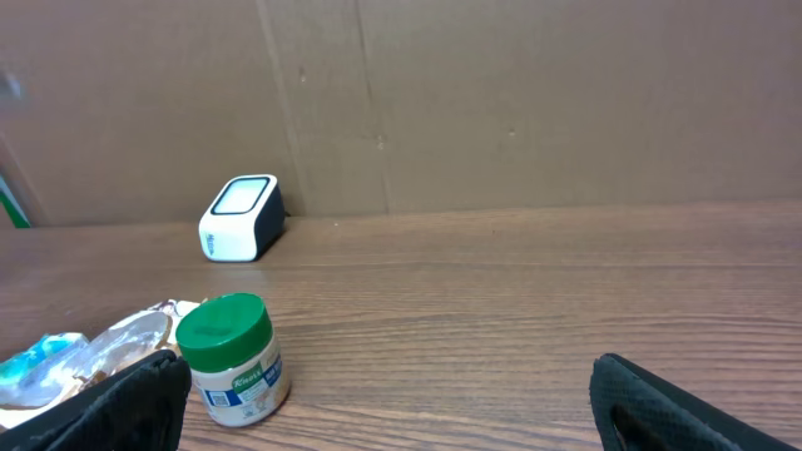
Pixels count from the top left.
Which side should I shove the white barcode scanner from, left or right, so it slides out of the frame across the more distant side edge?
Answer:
left
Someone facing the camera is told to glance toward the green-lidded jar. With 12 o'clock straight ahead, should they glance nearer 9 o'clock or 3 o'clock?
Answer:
3 o'clock
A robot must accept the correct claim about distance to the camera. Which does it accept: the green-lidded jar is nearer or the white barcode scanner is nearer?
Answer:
the green-lidded jar is nearer
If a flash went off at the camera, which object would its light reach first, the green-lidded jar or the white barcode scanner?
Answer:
the green-lidded jar
